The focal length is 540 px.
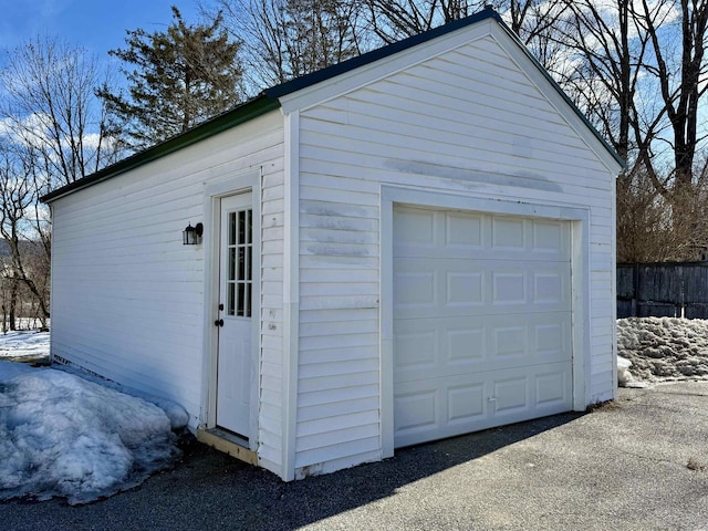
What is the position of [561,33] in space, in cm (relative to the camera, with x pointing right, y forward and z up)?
(629, 1647, 703)

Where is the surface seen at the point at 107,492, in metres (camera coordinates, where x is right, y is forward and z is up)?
(-1.74, 3.84, -1.61)

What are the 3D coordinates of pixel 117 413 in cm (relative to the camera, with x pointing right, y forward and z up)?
(-207, 475, -129)

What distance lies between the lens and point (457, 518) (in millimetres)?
3385

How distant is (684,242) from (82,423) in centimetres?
1361

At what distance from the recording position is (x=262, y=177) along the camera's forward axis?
172 inches

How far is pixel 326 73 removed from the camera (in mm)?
4207

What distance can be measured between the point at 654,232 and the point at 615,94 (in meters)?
6.11

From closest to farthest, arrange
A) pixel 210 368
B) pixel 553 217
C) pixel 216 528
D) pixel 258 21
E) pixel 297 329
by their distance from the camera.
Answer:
pixel 216 528
pixel 297 329
pixel 210 368
pixel 553 217
pixel 258 21

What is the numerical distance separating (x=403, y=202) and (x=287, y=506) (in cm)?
254

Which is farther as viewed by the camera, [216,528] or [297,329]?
[297,329]

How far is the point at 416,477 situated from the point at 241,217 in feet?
8.54

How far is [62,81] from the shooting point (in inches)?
632

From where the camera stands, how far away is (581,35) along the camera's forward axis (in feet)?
55.0

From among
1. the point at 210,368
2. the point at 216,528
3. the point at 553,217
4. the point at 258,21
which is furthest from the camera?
the point at 258,21

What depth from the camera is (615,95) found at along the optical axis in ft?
55.1

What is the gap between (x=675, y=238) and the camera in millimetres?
12922

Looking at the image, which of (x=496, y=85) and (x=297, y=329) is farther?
(x=496, y=85)

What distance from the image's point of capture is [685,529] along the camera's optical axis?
10.6 feet

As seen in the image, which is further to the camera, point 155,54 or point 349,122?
point 155,54

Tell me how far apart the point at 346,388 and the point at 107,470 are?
1.88 m

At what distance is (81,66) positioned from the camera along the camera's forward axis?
52.9 ft

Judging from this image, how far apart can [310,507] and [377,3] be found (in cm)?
1456
